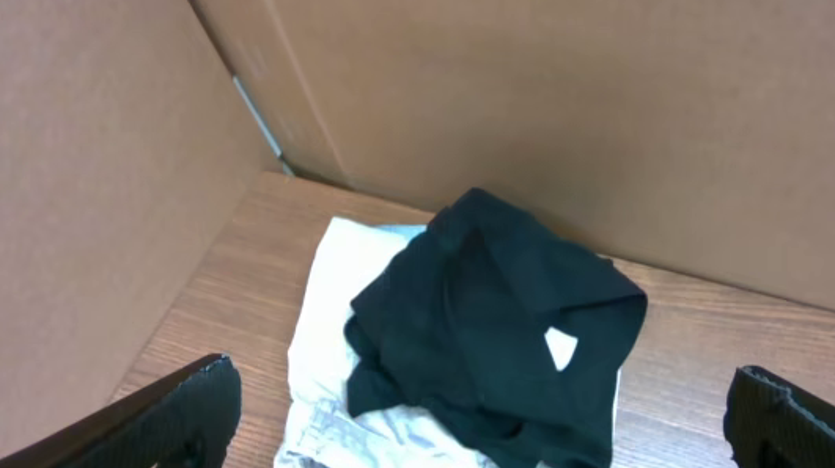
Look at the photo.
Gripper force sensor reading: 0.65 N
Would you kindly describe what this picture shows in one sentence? A crumpled black cloth lies on top of a white and pale blue cloth on a wood-look surface, with brown cardboard panels behind and to the left and dark gripper fingers at the lower edges.
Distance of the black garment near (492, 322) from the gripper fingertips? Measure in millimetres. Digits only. 287
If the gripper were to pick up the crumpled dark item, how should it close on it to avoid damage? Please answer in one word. Gently
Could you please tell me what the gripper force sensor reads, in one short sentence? The gripper force sensor reads 0.65 N.
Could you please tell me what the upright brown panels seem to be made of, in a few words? Brown cardboard
